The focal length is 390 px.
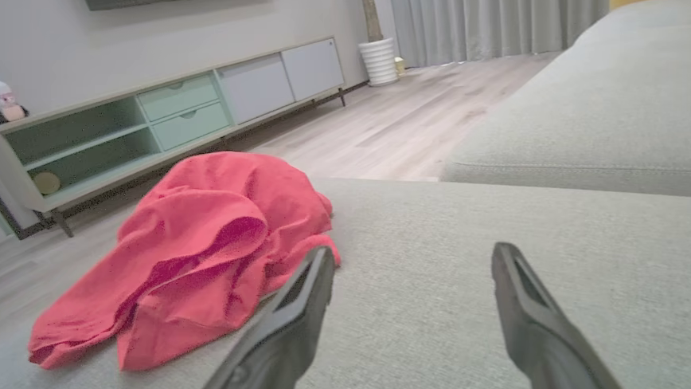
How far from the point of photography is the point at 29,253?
1.846m

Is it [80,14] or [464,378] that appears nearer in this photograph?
[464,378]

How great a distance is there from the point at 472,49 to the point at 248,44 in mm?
2045

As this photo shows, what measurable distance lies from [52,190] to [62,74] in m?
0.553

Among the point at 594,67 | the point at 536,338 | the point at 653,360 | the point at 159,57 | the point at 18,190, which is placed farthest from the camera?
the point at 159,57

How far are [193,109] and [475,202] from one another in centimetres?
211.8

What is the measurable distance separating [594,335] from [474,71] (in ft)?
10.788

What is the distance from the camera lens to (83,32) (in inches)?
84.51

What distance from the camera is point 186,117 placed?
221.7cm

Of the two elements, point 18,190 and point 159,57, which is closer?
point 18,190

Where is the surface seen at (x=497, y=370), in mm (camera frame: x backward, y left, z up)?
(-190, -79, -92)

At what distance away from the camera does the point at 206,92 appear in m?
2.289

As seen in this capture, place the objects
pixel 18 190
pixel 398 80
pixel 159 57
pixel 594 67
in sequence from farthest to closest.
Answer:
pixel 398 80, pixel 159 57, pixel 18 190, pixel 594 67

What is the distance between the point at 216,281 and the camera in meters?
0.305

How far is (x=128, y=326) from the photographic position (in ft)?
1.128

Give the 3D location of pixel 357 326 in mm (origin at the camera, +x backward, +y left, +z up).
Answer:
(-255, -8, -87)

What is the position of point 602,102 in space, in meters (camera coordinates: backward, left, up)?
(-0.578, -0.406, 0.149)

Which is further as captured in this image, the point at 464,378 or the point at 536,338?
the point at 464,378

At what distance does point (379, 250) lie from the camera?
33.5cm

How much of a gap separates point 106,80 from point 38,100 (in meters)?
0.317

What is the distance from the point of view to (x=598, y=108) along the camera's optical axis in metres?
0.567

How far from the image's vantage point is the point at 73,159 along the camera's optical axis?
2.103 m

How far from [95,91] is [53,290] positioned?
1.165 m
